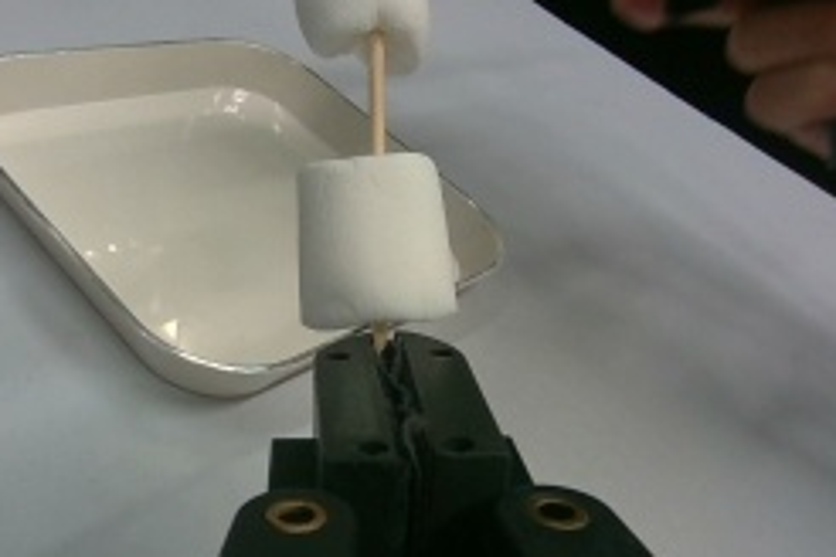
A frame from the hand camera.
<question>Drag the shallow white tray seen at [141, 144] horizontally toward the nearest side edge of the frame. Which of its sides is at the front, right or left?</question>
<answer>left</answer>
<question>If the image were mirrored left to right before planning, on which side, left or right, would the shallow white tray seen at [141, 144] appear?</question>
<answer>right</answer>
